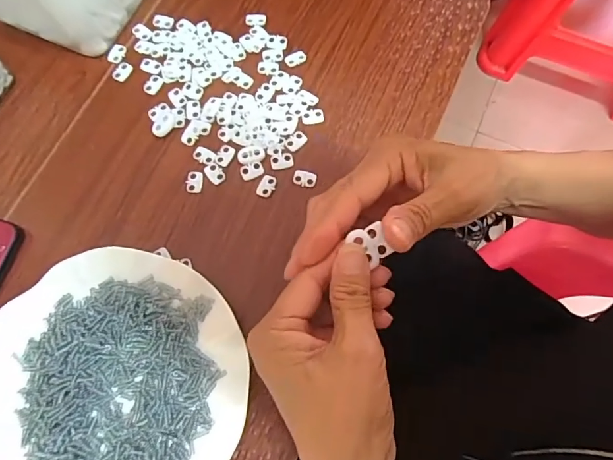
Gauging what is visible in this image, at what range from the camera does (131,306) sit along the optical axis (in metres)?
0.322

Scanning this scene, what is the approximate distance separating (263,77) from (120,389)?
27.9 cm

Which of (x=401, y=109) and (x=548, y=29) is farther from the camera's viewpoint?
(x=548, y=29)

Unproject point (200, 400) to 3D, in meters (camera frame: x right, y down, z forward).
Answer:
(-0.073, 0.117, 0.304)

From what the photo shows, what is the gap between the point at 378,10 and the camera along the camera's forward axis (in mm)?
419

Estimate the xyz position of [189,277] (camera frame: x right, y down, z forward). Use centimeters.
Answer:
(-8.5, 3.5, 32.2)

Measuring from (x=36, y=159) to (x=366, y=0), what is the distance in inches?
13.07

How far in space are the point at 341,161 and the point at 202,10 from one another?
0.198m

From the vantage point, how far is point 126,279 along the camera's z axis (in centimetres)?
32.5

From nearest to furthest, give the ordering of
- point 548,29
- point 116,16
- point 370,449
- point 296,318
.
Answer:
point 370,449
point 296,318
point 116,16
point 548,29

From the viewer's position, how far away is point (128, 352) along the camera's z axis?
31.7 cm

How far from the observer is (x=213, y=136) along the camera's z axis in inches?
14.87

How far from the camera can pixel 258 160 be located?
1.210ft

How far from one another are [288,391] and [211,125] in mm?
249

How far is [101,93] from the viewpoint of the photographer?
394 millimetres

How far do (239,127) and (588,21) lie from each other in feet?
4.186

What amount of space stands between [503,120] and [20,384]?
1.005 meters

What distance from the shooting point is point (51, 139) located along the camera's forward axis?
384 millimetres

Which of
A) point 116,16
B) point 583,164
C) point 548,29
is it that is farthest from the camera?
point 548,29

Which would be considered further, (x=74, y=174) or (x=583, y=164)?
(x=74, y=174)

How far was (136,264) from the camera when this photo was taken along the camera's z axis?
1.069 feet

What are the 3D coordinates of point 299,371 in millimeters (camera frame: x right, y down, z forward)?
(-3, 66, 208)

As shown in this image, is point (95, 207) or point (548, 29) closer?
point (95, 207)
